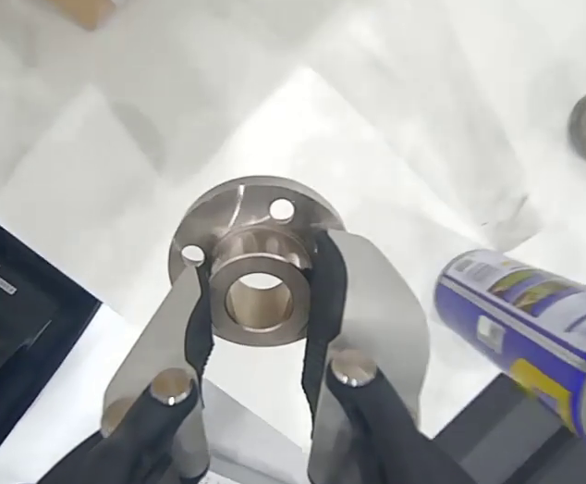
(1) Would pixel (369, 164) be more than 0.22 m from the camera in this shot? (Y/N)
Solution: Y
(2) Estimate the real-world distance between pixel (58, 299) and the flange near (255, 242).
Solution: 0.625 m
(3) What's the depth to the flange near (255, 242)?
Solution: 0.128 m
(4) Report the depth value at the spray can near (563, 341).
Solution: 0.197 m
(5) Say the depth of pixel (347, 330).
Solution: 0.101 m
